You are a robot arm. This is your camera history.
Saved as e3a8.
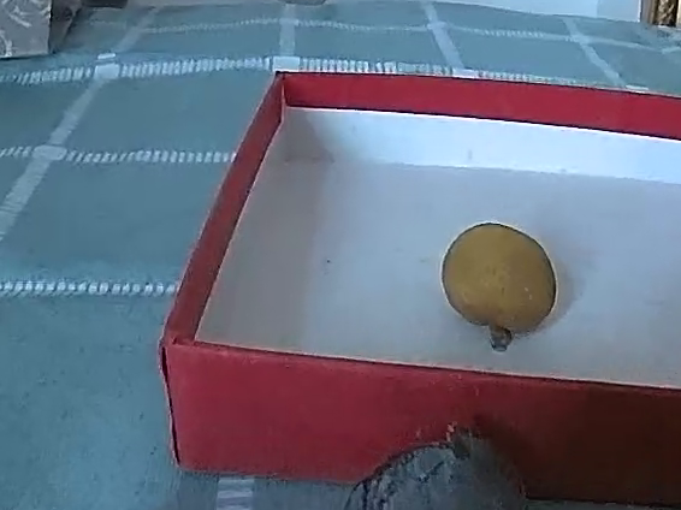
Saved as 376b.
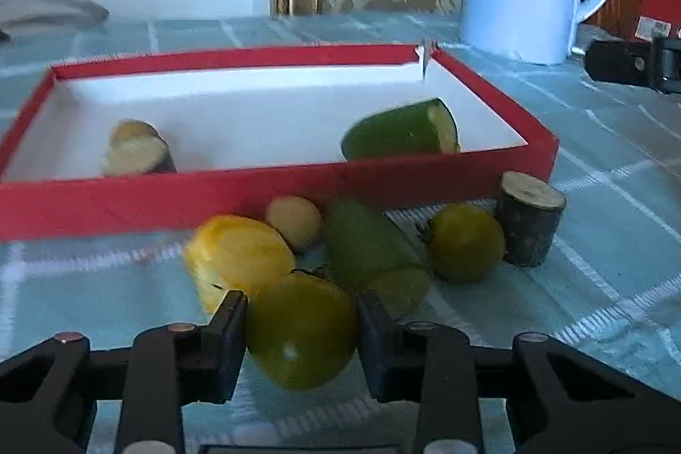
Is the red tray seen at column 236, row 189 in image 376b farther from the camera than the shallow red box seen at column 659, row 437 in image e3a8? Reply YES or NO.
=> YES.
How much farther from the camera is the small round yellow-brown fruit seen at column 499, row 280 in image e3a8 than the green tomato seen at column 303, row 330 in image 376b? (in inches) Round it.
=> 4
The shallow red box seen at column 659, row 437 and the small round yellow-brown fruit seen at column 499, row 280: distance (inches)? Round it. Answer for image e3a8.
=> 3
